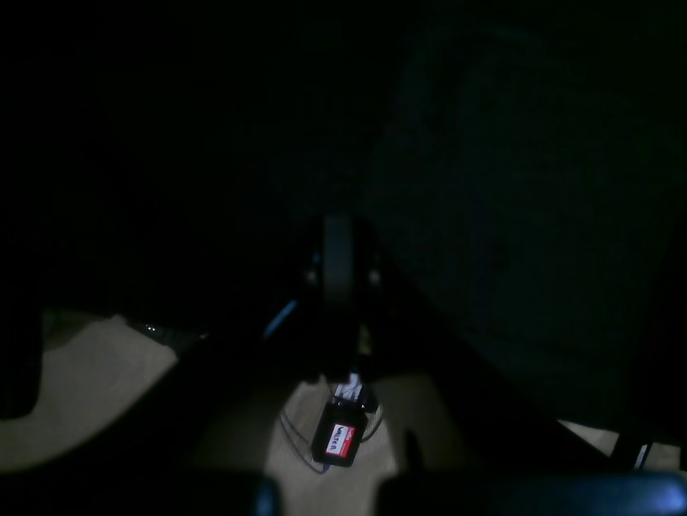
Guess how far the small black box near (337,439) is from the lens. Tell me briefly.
Measured from the camera, the small black box near (337,439) is 87 centimeters away.
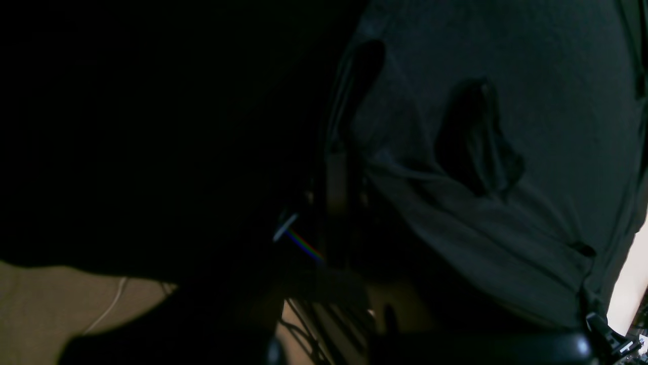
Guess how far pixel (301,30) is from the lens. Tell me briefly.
Measured from the camera, pixel (301,30) is 12 centimeters away.
